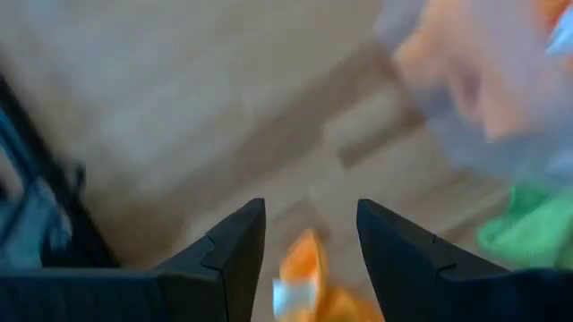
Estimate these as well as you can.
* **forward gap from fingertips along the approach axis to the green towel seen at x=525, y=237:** 3.6 inches
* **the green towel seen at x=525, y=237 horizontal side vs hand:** Right
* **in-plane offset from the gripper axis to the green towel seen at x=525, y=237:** Right: 6.7 inches; down: 2.8 inches
